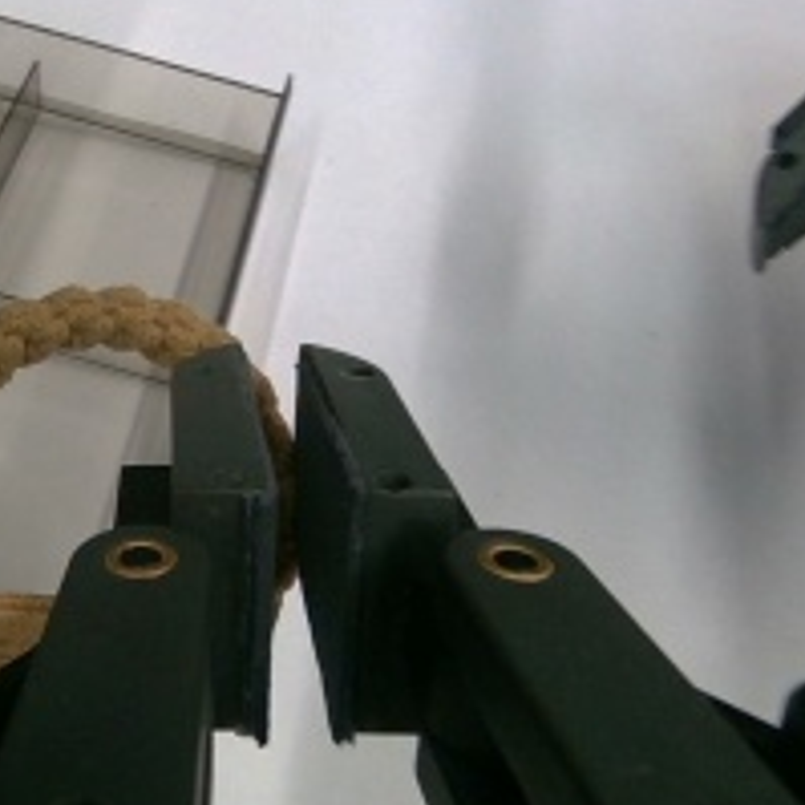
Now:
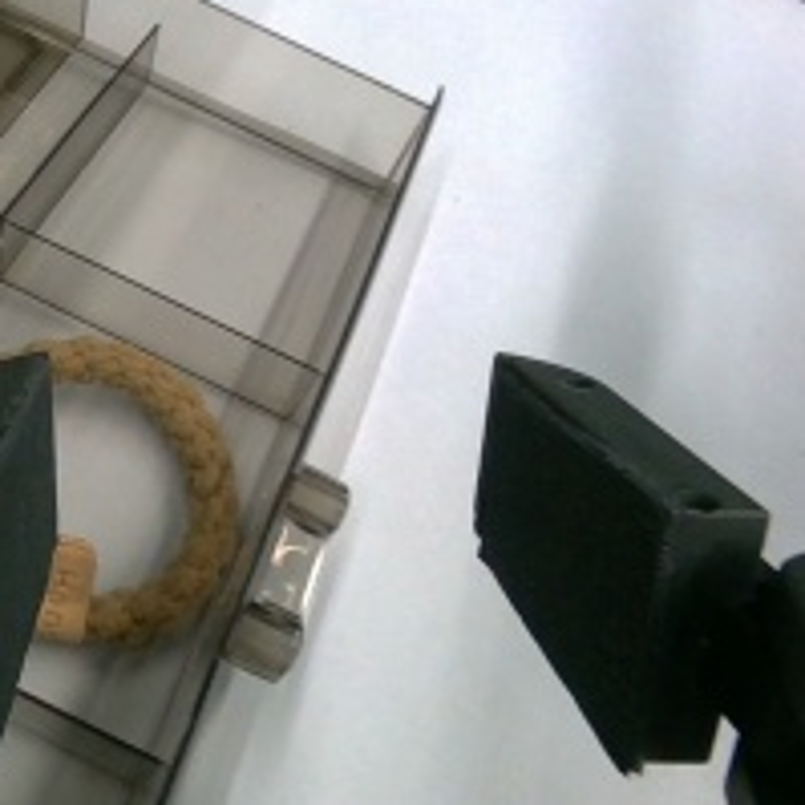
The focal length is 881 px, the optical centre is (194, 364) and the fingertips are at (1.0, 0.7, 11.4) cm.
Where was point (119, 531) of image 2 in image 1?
[73, 522]
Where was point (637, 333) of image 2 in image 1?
[502, 253]
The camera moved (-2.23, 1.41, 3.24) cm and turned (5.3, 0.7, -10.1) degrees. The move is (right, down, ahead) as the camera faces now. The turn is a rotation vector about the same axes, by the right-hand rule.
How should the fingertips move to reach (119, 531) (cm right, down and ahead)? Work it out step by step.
Match in image 1: (73, 522)
Lens distortion: small
Without the rotation = (73, 522) rotated by (-5.3, -0.7, 10.1) degrees = (26, 582)
Shift in x = 26 - 119 = -93 px
Pixels from centre = 26 - 194 = -168 px
Depth = (focal length * move right - pixels from centre * move ahead) / shift = (881 * (-2.23) - (-168) * 3.24) / (-93) = (-1964.63 - (-544.32)) / (-93) = -1420.31 / (-93) = 15.3 cm
Right of the camera = (x - centre x) * depth / focal length = (119 - 194) * 15.3 / 881 = -1.3 cm
Down from the camera = (y - centre y) * depth / focal length = (531 - 364) * 15.3 / 881 = 2.9 cm
From the fingertips = (right, down, depth) - fingertips = (-1.3, 2.9, 15.3) - (1.0, 0.7, 11.4) = (-2.3, 2.2, 3.9) cm
Between the fingers? no
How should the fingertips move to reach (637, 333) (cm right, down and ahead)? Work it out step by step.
Match in image 1: (502, 253)
Lens distortion: small
Without the rotation = (502, 253) rotated by (-5.3, -0.7, 10.1) degrees = (496, 389)
Shift in x = 496 - 637 = -141 px
Pixels from centre = 496 - 194 = 302 px
Depth = (focal length * move right - pixels from centre * move ahead) / shift = (881 * (-2.23) - 302 * 3.24) / (-141) = (-1964.63 - 978.48) / (-141) = -2943.11 / (-141) = 20.9 cm
Right of the camera = (x - centre x) * depth / focal length = (637 - 194) * 20.9 / 881 = 10.5 cm
Down from the camera = (y - centre y) * depth / focal length = (333 - 364) * 20.9 / 881 = -0.7 cm
From the fingertips = (right, down, depth) - fingertips = (10.5, -0.7, 20.9) - (1.0, 0.7, 11.4) = (9.5, -1.4, 9.5) cm
Between the fingers? no
